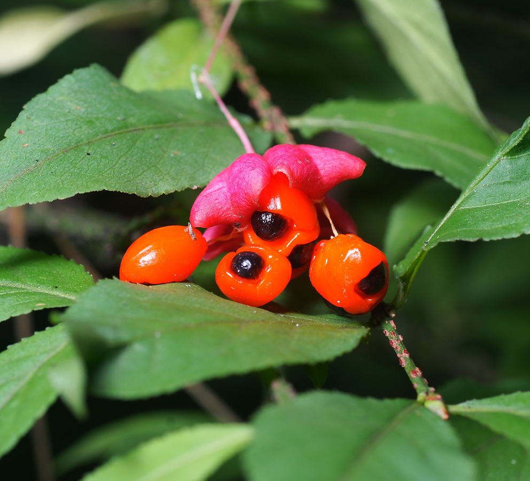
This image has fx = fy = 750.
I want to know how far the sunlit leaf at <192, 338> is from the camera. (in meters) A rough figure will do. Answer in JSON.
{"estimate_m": 0.06}
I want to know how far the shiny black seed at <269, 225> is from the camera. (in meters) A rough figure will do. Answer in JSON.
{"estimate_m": 0.07}
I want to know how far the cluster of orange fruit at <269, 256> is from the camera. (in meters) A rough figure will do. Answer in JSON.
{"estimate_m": 0.06}
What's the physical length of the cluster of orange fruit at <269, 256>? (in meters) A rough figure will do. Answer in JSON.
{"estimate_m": 0.02}
